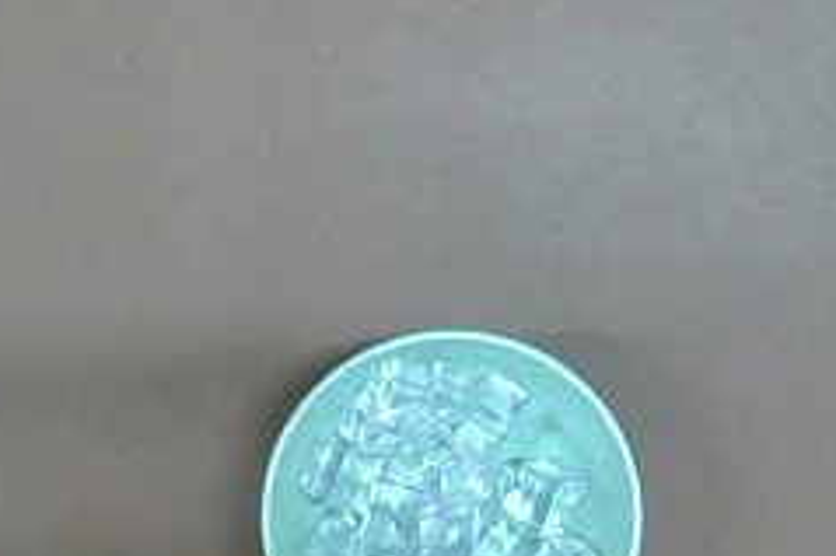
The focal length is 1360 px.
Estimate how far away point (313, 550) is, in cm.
50.8
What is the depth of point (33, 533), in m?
0.536
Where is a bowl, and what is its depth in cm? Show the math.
Location: (288, 526)
Endpoints: (260, 517), (641, 517)
Size in pixels = 641 - 260 = 381 px
True size ≈ 13.8 cm
Depth = focal length · true size / size in pixels = 1360 · 13.8 / 381 = 49.3 cm
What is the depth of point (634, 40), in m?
0.514
